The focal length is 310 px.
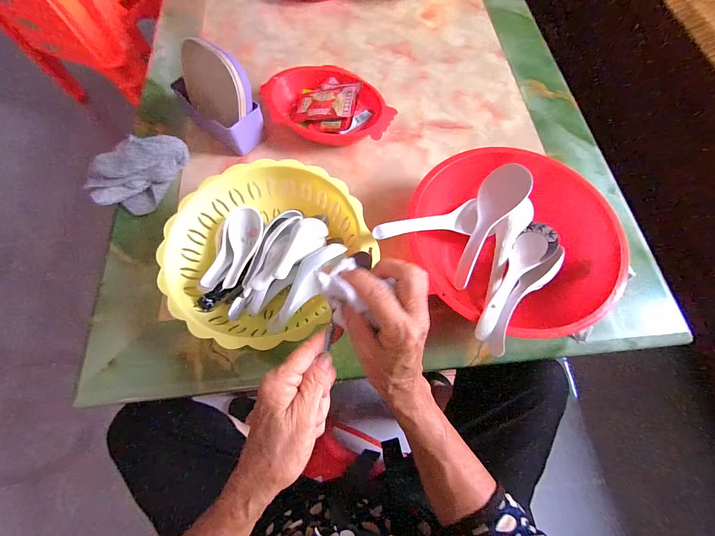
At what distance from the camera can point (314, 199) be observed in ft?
1.46

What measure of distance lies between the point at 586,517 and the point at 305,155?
76.1 cm

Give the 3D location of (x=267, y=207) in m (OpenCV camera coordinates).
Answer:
(-0.134, -0.090, 0.463)

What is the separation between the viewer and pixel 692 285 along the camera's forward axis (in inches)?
31.41

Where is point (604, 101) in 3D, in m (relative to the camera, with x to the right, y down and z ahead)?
(0.756, -0.512, 0.952)

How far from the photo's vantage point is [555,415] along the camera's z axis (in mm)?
456

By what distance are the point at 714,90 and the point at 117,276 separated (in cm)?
118.2

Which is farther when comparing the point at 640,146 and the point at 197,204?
the point at 640,146

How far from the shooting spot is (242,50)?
61.0cm

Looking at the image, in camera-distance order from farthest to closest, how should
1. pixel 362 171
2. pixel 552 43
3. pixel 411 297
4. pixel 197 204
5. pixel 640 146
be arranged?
pixel 552 43 > pixel 640 146 > pixel 362 171 > pixel 197 204 > pixel 411 297

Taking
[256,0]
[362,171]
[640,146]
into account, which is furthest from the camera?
[640,146]

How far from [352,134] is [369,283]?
0.33 metres

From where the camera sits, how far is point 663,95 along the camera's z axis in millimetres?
769

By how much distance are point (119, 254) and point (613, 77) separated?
129.6 centimetres

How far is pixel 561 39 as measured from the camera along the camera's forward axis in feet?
3.39

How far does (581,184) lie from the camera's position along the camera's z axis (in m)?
0.39

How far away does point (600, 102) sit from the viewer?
3.139 feet

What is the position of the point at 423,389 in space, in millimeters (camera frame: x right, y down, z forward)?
(59, 109, 277)

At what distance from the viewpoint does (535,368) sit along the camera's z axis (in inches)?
18.74

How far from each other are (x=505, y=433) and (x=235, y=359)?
41.3 cm

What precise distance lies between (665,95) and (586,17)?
15.71 inches

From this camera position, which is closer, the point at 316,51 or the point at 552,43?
the point at 316,51
